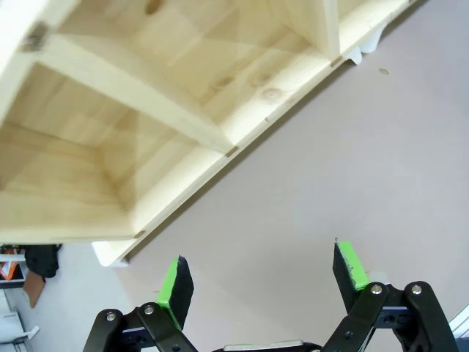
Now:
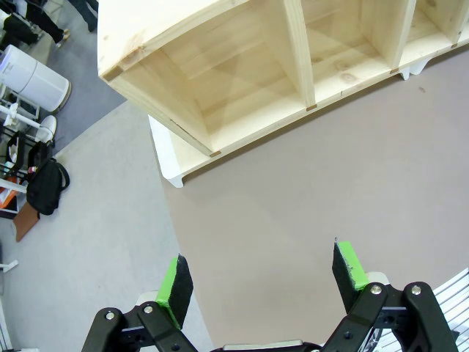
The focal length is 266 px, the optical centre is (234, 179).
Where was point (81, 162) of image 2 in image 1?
hidden
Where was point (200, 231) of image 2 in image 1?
hidden
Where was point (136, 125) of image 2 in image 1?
hidden
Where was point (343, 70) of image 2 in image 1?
[262, 85]
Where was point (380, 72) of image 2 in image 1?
[316, 72]
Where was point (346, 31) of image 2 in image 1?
[259, 25]
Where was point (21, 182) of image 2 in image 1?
[19, 252]
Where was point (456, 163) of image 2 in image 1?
[449, 162]
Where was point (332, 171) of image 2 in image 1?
[282, 220]
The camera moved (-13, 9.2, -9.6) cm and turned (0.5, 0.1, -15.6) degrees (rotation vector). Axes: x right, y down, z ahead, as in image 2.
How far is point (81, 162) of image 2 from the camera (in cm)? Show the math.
Same point in image 1: hidden, so can't triangulate
Estimated depth ≈ 182.8 cm
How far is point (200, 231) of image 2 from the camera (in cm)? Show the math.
Same point in image 1: hidden, so can't triangulate
Estimated depth ≈ 52.0 cm
